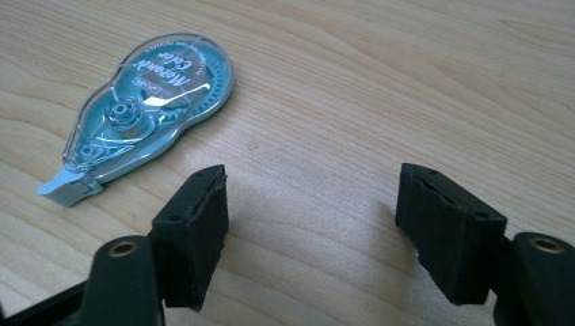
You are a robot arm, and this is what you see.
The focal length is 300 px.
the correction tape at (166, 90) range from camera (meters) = 0.126
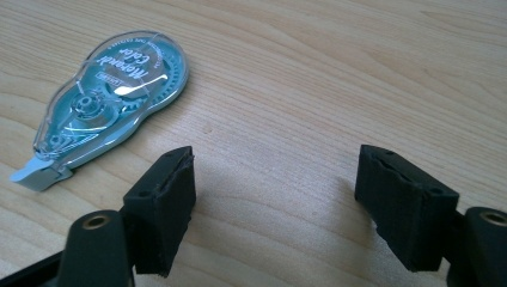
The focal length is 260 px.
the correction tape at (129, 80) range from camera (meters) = 0.123
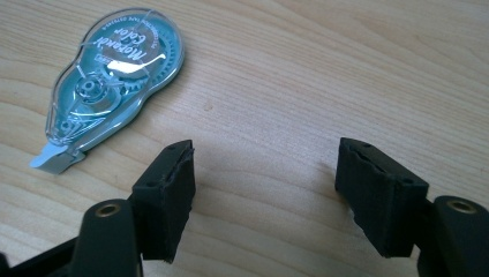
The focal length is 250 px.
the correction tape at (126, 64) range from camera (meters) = 0.120
